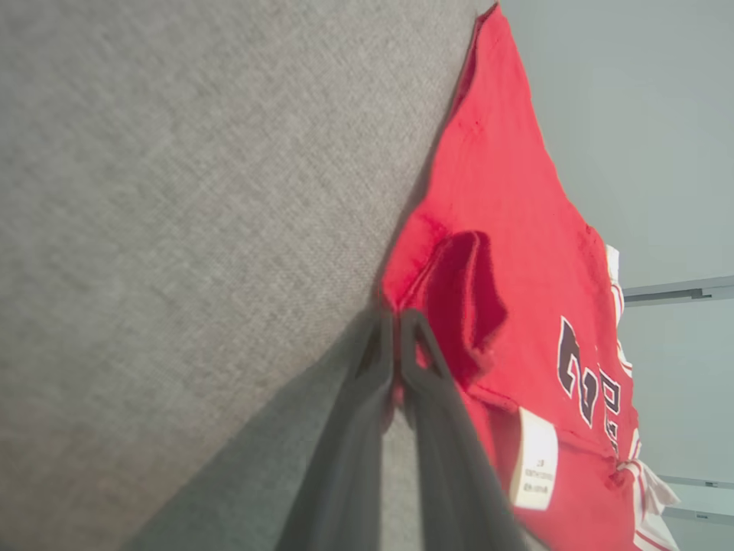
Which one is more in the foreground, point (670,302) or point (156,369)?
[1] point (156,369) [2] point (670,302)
1
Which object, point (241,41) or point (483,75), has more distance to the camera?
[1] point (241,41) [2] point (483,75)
2
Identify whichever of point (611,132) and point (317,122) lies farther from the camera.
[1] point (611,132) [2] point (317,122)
1
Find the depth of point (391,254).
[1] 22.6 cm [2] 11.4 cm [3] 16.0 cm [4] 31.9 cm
2
